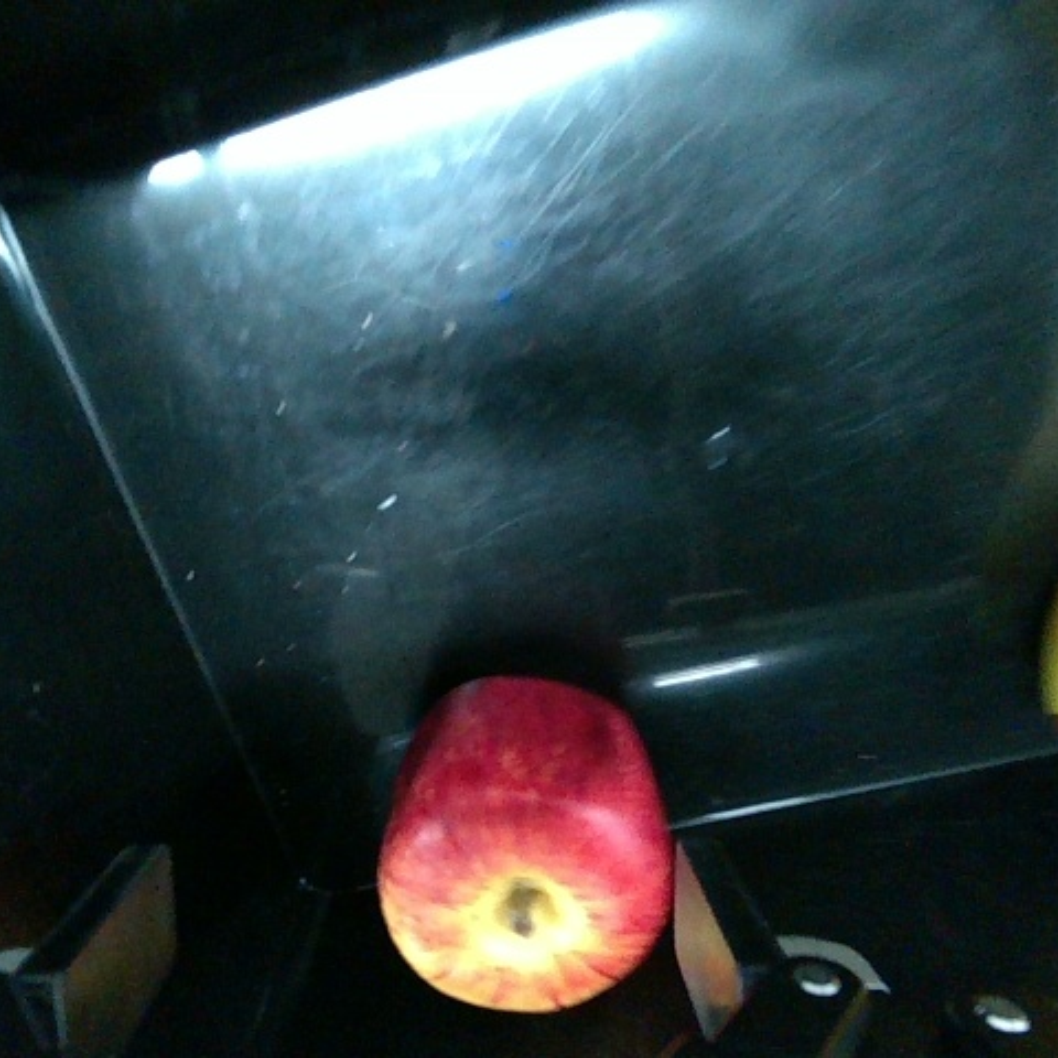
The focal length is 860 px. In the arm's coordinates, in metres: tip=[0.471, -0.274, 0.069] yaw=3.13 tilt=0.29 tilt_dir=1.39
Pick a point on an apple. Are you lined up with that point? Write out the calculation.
Apple: at (525, 845)
Where the gripper would land: (438, 797)
Offset right in the image ≈ 0.019 m
Offset up in the image ≈ -0.006 m
Image right, in the arm's axes = (cos(yaw), sin(yaw)) = (cos(3.13), sin(3.13)) = (-1.000, 0.012)
Image up, in the arm's axes = (-sin(yaw), cos(yaw)) = (-0.012, -1.000)
Move = offset right × image right + offset up × image up = 0.019 × (-1.000, 0.012) + (-0.006) × (-0.012, -1.000) = (-0.019, 0.006) m
Target = tip + move = (0.471, -0.274) + (-0.019, 0.006) = (0.452, -0.268) m
Distance to move = √((-0.019)² + 0.006²) = 0.01992 m
Lined up (within 0.02 m)? 0.01992 < 0.02, so yes
